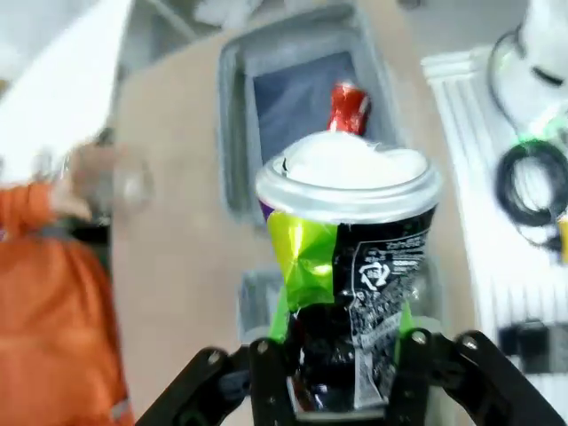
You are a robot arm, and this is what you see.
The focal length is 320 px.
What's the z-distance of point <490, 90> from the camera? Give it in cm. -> 49.4
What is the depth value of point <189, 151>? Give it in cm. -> 52.8
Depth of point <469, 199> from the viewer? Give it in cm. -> 49.3
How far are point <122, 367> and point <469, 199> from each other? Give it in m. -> 0.713
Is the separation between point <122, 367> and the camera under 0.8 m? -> yep
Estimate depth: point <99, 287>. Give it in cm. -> 54.2
